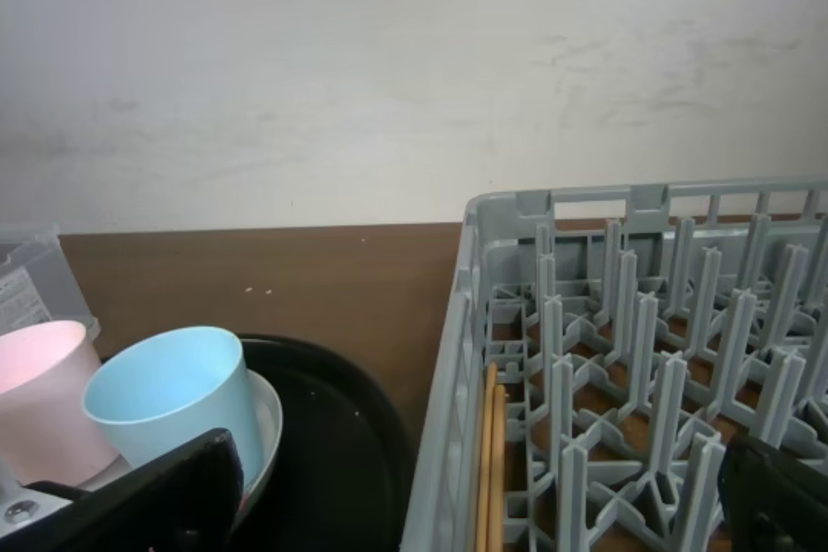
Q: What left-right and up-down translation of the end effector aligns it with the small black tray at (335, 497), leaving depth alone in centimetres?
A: 8.1 centimeters left and 16.6 centimeters down should do it.
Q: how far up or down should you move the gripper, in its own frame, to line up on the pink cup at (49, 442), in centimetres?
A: In the gripper's own frame, the vertical correction needed to align with the pink cup at (49, 442) is 12.7 centimeters down.
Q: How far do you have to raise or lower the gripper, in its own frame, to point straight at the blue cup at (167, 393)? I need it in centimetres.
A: For the arm to point straight at the blue cup at (167, 393), its up/down shift in the gripper's frame is 10.8 centimeters down.
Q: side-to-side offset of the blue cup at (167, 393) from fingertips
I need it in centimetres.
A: For the blue cup at (167, 393): 17.5 centimeters left.
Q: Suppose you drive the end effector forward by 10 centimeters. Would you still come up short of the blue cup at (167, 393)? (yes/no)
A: Yes
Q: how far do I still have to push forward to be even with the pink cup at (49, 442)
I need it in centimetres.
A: 13.7 centimeters forward.
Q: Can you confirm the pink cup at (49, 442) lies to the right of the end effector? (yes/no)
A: No
